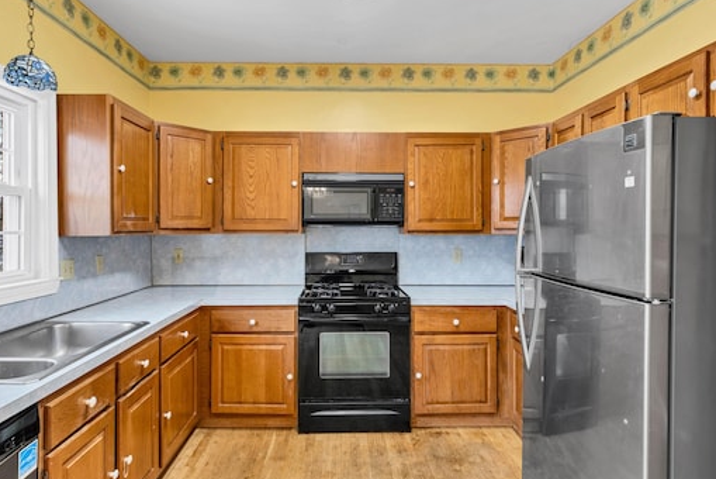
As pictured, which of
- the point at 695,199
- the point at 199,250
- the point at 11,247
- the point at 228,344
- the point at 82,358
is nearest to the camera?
the point at 695,199

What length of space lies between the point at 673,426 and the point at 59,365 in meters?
1.93

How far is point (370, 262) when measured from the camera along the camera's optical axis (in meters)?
3.49

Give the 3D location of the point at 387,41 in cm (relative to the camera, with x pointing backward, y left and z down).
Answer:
(-297, -20, -135)

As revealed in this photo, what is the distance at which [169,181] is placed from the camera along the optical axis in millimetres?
2843

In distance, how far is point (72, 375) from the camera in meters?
1.46

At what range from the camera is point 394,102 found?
11.3 feet

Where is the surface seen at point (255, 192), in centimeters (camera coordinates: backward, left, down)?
(-311, 73, -34)

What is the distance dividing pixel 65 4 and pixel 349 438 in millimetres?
3007

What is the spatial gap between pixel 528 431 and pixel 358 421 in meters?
1.16

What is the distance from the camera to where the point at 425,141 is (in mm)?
3125

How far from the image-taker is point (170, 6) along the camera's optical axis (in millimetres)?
2470

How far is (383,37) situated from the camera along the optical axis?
9.54 feet

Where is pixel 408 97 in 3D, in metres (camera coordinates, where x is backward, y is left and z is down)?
(-3.44, -0.40, -1.11)

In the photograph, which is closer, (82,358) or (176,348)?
(82,358)

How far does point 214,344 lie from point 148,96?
1.99 meters

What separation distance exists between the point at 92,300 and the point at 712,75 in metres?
3.13

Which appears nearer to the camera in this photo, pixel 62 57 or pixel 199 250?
pixel 62 57

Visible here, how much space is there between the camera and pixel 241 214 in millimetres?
3108

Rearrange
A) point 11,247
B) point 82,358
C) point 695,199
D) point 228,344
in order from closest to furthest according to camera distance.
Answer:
point 695,199 < point 82,358 < point 11,247 < point 228,344

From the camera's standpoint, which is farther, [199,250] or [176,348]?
[199,250]

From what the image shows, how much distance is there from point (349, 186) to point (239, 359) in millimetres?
1378

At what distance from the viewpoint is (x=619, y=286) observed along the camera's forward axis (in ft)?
4.58
